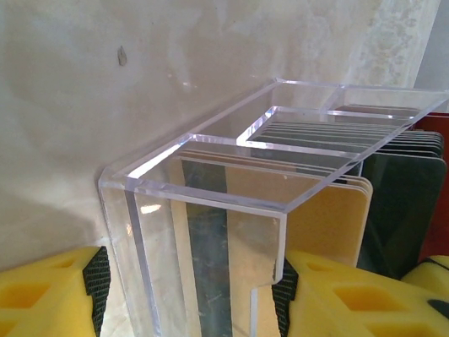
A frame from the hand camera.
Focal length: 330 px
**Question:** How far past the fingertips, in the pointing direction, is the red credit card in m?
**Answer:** 0.026 m

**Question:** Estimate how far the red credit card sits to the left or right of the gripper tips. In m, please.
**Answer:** Right by 0.095 m

